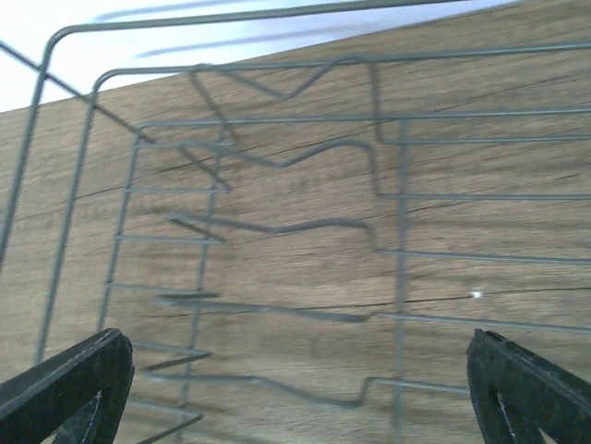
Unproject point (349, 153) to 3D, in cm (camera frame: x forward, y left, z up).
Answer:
(21.8, -3.4, 4.2)

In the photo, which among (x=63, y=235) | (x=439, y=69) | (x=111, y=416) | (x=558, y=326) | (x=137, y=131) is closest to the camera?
(x=111, y=416)

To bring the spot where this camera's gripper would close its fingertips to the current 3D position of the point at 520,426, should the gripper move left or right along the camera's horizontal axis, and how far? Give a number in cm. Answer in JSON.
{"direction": "right", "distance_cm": 4.8}

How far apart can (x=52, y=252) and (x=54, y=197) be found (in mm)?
42

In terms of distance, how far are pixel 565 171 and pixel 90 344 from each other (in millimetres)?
222

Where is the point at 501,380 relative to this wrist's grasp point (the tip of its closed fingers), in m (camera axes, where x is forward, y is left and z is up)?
(-0.017, -0.044, 0.000)

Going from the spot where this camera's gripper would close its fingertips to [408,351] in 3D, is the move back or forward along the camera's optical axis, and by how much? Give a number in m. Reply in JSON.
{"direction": "forward", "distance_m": 0.093}

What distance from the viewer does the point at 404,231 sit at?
7.91 inches

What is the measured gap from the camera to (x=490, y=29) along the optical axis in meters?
0.211

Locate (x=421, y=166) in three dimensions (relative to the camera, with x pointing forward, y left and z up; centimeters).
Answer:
(20.5, -7.3, 3.2)

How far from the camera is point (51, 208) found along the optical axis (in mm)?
265

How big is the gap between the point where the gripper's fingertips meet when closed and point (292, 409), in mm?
122

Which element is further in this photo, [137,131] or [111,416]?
[137,131]

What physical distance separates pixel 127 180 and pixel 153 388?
0.130m

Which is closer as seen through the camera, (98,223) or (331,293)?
(331,293)

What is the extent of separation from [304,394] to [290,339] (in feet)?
0.096

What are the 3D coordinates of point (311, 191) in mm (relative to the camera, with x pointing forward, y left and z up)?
(218, -11, 19)

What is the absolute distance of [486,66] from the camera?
0.207 meters

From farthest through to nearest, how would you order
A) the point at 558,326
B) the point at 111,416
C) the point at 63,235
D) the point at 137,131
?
1. the point at 137,131
2. the point at 63,235
3. the point at 558,326
4. the point at 111,416

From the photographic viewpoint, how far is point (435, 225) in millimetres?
197

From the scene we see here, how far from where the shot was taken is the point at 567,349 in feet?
0.562

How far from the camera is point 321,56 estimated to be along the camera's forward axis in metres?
0.235

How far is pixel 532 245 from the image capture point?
0.184 meters

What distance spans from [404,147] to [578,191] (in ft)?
0.298

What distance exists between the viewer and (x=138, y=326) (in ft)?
0.750

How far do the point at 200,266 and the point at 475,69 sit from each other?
0.201 meters

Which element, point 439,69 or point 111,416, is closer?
point 111,416
